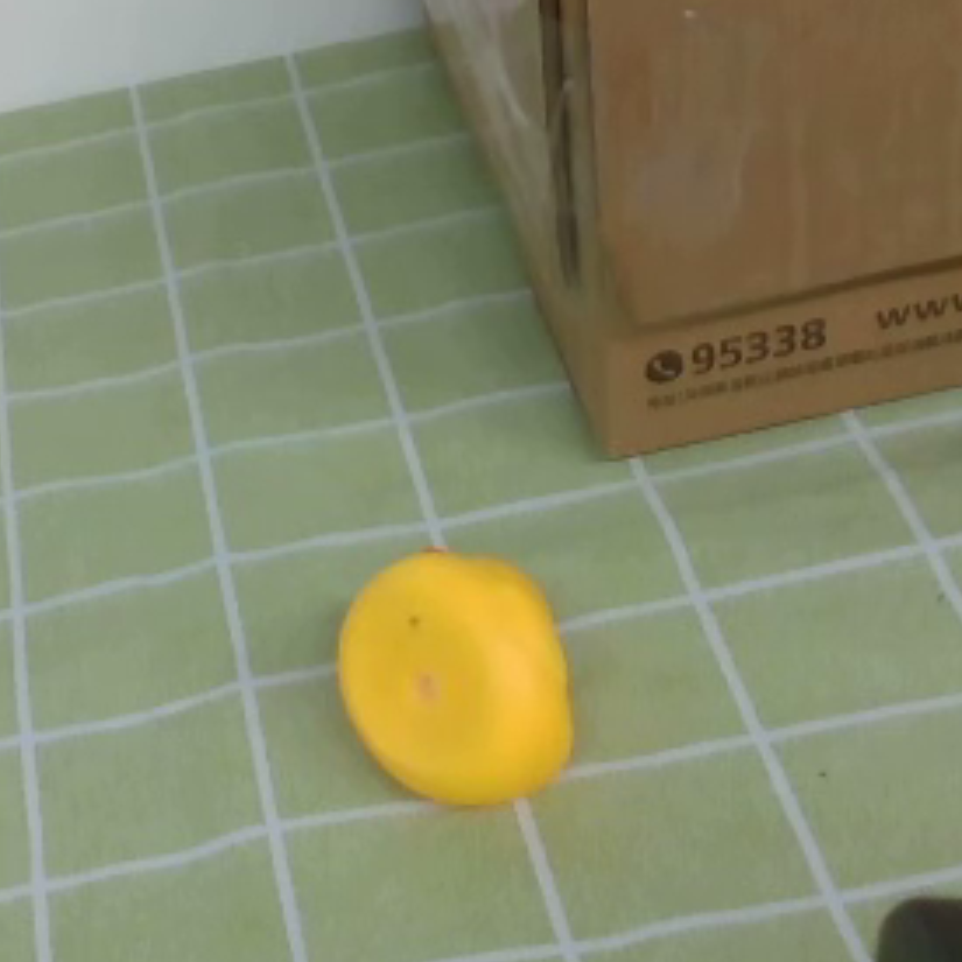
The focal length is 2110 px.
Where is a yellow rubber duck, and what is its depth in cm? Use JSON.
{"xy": [456, 666], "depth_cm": 41.9}
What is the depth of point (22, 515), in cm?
52.7
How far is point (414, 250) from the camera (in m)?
0.585
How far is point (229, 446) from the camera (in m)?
0.533
